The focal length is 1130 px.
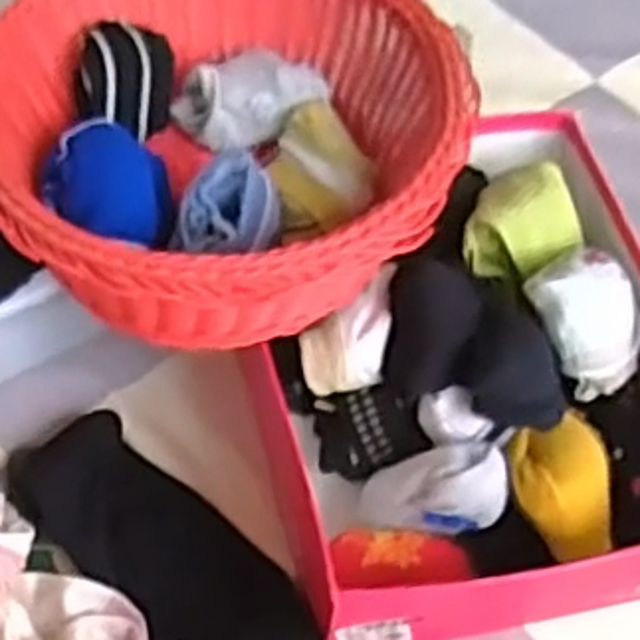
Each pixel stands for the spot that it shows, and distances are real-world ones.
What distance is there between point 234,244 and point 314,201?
7.4 cm

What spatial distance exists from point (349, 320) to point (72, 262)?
0.600ft

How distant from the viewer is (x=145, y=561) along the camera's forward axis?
657 millimetres

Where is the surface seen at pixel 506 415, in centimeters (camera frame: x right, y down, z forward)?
(10.5, 5.6, 65.8)

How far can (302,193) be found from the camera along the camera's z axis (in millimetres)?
680

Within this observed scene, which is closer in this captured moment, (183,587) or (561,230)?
(183,587)

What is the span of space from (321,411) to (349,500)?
59 mm

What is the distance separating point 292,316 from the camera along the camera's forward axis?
2.105ft

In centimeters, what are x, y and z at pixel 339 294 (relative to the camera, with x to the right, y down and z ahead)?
(1.0, -1.3, 65.8)

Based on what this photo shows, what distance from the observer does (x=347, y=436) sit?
70.7cm

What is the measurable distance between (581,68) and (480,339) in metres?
0.369

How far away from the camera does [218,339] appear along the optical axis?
639mm

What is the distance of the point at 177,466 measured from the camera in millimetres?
719

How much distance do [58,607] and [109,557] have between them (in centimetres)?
4.8

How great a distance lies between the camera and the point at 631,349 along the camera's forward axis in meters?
0.691

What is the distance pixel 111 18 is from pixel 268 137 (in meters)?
0.124

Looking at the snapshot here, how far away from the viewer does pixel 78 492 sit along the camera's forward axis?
0.685m

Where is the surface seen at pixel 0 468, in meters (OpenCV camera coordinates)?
(-0.207, 0.096, 0.709)

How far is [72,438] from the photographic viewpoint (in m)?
0.710
